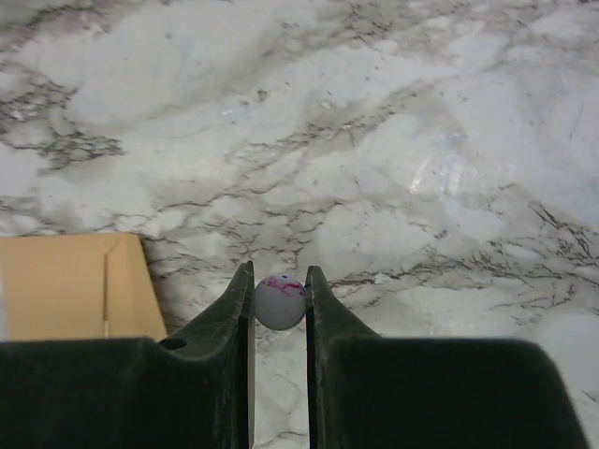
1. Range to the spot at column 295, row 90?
Approximately 22.3 cm.
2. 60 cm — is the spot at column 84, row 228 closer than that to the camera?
Yes.
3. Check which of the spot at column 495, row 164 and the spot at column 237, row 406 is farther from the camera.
The spot at column 495, row 164.
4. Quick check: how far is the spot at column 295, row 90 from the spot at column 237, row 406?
Approximately 19.4 cm.
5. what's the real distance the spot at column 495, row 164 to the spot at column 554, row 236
Approximately 5.2 cm.
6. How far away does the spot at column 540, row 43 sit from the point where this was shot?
Approximately 19.5 cm.
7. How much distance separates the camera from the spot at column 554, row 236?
Approximately 20.2 cm.
